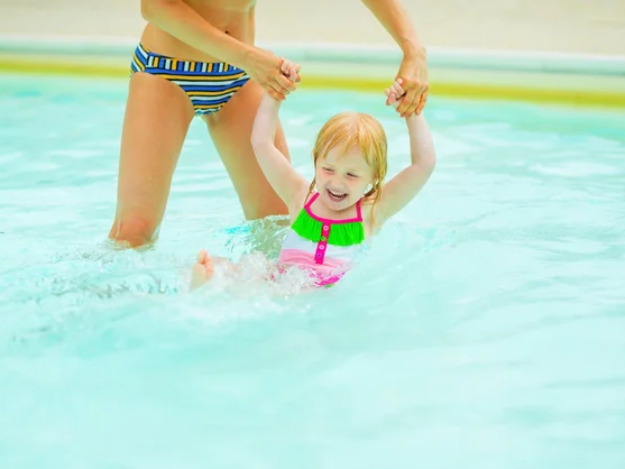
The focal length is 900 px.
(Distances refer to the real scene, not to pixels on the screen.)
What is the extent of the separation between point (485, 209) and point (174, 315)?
1770mm

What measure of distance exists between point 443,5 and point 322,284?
5.38 metres

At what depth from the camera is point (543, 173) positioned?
4483mm

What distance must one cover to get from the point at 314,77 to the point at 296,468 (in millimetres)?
4973

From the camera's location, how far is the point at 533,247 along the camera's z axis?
336 centimetres

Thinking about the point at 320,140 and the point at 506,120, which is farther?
the point at 506,120

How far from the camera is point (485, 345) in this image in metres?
2.54

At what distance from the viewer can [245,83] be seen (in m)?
2.96

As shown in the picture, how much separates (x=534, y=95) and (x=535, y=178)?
2.02m

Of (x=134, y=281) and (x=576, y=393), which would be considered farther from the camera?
(x=134, y=281)

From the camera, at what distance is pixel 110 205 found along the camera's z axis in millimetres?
4010

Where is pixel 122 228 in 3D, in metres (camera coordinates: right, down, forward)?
(-0.59, -0.02, 2.80)

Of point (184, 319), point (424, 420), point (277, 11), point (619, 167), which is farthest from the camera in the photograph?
point (277, 11)

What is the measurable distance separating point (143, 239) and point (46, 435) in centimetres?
91

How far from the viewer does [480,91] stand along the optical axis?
20.7 feet

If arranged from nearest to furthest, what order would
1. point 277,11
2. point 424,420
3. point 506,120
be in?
point 424,420 → point 506,120 → point 277,11

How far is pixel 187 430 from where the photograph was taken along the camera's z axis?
209 centimetres

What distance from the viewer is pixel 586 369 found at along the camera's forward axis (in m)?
2.41

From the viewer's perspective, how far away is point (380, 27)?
7.46m

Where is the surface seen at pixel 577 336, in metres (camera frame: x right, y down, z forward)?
(0.77, 0.30, 2.61)

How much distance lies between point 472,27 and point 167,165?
16.3 ft

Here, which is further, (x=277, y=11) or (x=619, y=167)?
(x=277, y=11)

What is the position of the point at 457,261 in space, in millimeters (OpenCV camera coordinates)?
(516, 98, 3206)
